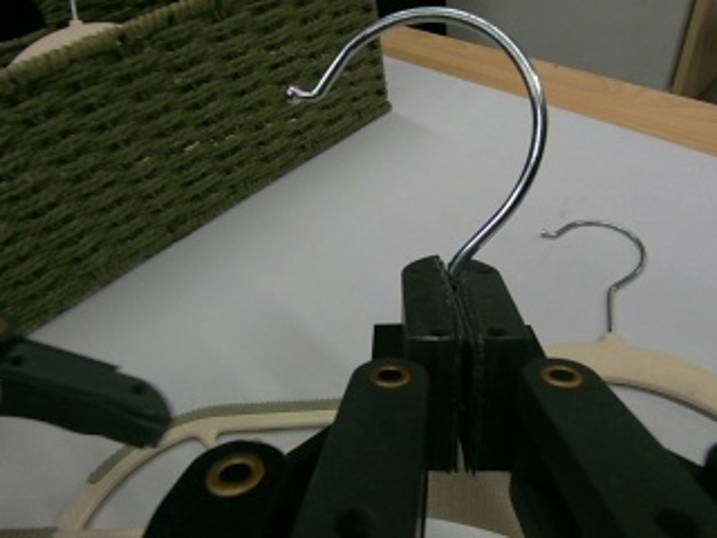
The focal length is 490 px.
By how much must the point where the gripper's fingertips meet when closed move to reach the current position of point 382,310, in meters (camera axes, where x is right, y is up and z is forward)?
(-0.007, -0.014, 0.133)

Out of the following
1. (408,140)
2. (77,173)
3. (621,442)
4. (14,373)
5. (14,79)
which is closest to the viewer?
(621,442)

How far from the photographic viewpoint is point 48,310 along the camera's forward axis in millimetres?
282

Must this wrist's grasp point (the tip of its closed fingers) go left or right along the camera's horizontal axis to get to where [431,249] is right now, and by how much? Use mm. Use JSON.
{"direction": "right", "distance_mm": 21}

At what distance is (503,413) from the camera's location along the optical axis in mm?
80

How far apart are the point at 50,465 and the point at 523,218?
25.7cm

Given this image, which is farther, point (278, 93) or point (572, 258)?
point (278, 93)

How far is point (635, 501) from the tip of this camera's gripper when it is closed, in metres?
0.067

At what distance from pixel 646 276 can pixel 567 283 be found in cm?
3.7

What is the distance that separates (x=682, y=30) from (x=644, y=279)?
48.58 inches

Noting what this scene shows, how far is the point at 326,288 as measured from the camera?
263 mm

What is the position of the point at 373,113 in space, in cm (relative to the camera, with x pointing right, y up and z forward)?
(1.2, 11.7, 36.7)

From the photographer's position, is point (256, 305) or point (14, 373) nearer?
point (14, 373)

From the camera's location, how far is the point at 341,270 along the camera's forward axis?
0.269 meters

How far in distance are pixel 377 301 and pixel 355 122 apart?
16.8 cm

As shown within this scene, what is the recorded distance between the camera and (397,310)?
9.52 inches

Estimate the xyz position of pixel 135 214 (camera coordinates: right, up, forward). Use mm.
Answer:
(-126, 31, 291)

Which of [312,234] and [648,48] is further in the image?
[648,48]

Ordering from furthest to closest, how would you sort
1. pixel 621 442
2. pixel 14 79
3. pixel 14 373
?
pixel 14 79, pixel 14 373, pixel 621 442

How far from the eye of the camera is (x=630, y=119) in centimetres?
34.5

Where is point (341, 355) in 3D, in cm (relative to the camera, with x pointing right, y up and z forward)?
(-0.7, -4.0, 23.0)

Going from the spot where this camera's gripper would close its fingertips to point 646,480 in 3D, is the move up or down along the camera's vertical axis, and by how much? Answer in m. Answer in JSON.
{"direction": "down", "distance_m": 0.017}

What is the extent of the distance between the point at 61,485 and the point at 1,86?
0.173 m

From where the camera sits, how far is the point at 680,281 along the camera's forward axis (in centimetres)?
21.8

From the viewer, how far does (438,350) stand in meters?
0.080

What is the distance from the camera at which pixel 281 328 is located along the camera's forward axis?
0.249 metres

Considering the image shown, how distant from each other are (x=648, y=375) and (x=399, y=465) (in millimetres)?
172
